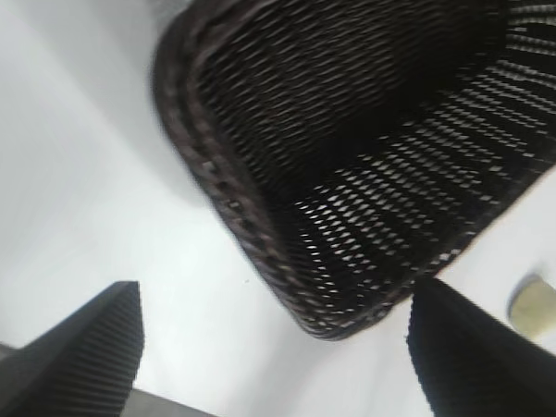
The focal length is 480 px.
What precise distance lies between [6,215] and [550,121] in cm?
34.4

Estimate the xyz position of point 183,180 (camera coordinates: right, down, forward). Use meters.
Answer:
(-0.060, -0.018, 0.304)

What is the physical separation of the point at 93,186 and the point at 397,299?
0.190 meters

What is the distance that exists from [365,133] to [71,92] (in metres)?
0.198

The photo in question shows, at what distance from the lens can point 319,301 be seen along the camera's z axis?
25.2cm

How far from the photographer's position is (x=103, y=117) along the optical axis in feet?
0.883

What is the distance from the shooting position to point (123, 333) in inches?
4.15

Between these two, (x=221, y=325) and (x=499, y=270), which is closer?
(x=221, y=325)

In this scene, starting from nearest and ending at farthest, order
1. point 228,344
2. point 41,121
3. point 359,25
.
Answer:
point 41,121 → point 359,25 → point 228,344

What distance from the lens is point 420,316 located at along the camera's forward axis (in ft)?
0.388

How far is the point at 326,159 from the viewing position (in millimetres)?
340

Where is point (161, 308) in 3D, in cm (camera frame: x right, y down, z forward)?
(-8.0, 6.9, 33.0)

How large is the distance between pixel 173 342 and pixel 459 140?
250 millimetres

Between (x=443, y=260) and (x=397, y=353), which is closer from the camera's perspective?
(x=443, y=260)

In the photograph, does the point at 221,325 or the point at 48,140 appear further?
the point at 221,325

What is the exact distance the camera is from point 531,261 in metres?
0.558

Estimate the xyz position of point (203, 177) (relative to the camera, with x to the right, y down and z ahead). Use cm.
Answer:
(-2.8, -1.2, 18.2)

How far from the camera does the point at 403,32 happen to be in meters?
0.332

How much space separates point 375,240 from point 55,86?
0.678ft

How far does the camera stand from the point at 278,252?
0.214 metres

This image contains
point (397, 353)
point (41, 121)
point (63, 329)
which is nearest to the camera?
point (63, 329)

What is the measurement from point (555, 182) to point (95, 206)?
475 mm

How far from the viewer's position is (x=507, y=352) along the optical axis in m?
0.085
